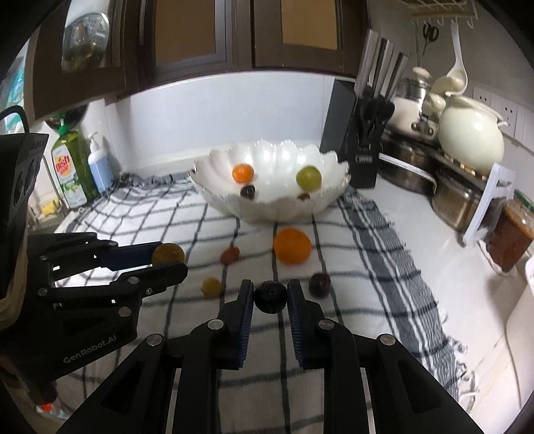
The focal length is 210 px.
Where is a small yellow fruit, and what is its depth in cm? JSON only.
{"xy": [211, 286], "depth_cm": 20.8}
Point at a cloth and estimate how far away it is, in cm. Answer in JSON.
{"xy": [367, 267], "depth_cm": 24.1}
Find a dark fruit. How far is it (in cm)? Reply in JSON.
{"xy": [270, 296], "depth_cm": 11.6}
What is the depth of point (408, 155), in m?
0.37
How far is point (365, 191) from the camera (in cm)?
40.7
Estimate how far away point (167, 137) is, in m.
0.45
